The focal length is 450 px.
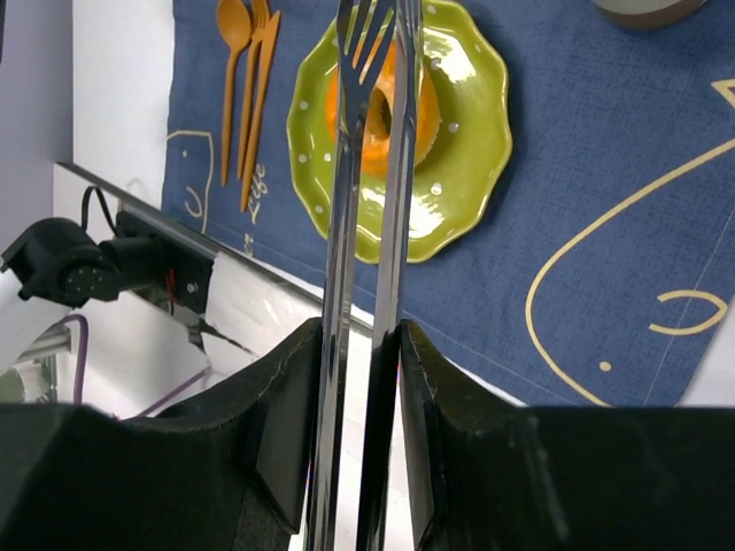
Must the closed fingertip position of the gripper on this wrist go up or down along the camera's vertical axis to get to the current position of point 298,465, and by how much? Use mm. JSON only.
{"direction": "down", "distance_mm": 26}

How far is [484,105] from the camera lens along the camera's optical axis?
0.299m

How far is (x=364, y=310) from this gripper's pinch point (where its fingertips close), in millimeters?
246

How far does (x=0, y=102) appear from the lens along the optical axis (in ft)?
2.019

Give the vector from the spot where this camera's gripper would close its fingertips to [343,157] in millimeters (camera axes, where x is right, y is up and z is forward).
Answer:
(-5, 53, -14)

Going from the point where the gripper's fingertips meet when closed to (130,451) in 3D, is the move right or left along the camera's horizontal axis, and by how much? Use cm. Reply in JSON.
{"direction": "left", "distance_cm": 1.7}

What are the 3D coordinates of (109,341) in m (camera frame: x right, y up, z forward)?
(-0.417, -0.107, 0.698)

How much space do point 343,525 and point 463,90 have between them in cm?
42.9

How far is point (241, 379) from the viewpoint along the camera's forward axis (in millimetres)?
93

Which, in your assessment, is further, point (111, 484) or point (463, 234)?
point (463, 234)

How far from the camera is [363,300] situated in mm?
392

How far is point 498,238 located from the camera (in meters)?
0.319

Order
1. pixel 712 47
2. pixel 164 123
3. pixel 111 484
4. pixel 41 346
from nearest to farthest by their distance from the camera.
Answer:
pixel 111 484 → pixel 712 47 → pixel 164 123 → pixel 41 346

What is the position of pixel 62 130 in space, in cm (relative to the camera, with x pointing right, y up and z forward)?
(-48.1, 21.9, 68.3)

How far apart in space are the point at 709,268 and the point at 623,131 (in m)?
0.092

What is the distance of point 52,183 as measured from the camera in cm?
70.3

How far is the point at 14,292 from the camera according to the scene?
1.421 feet

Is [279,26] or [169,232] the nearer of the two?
[279,26]

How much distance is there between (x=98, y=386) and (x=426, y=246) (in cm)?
68.4

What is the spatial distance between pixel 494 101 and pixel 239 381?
26.3cm

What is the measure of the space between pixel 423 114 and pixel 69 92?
2.097 ft

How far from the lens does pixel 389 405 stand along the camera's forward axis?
0.127m

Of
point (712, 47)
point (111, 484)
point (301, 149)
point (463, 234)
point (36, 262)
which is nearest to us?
point (111, 484)

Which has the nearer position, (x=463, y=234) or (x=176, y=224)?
(x=463, y=234)

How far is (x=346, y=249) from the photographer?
0.433 ft

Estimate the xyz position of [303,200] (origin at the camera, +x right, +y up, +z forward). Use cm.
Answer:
(-6.3, 6.3, 38.8)

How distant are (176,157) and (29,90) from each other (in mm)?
315
